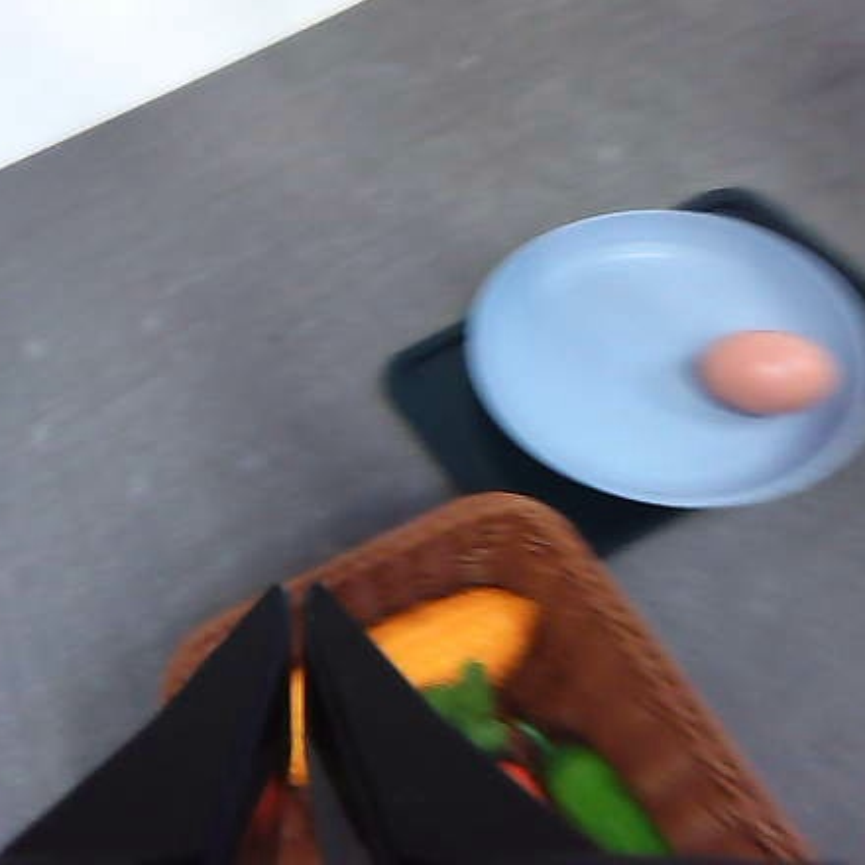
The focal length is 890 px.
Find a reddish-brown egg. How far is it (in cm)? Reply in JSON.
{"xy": [767, 372], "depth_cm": 46.5}
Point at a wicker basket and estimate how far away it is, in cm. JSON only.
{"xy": [578, 600], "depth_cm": 39.5}
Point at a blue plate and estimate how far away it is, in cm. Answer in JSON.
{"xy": [598, 345], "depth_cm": 53.5}
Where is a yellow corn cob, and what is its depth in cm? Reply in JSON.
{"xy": [451, 634], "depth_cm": 39.5}
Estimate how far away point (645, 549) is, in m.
0.460
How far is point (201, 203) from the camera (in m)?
0.677
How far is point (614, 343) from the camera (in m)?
0.534
